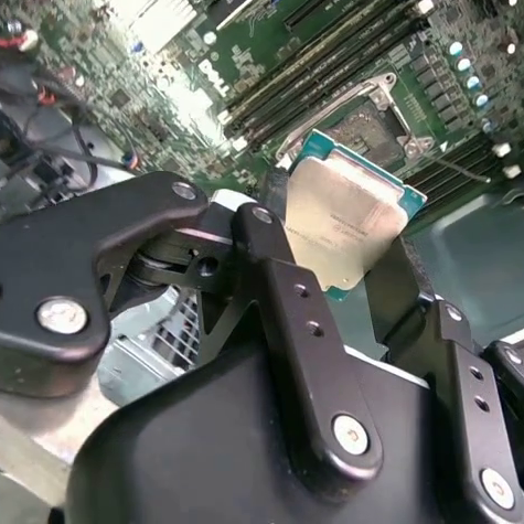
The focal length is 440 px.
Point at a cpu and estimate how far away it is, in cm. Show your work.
Pixel: (346, 214)
Endpoints: (285, 187), (385, 248)
Size in the image = √((385 − 285)² + (248 − 187)²) = 117 px
True size ≈ 4.1 cm
Depth = focal length × true size ÷ size in the image = 440 × 4.1 ÷ 117 = 15.4 cm
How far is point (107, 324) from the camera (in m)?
0.07
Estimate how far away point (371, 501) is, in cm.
6.2
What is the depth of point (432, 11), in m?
0.28
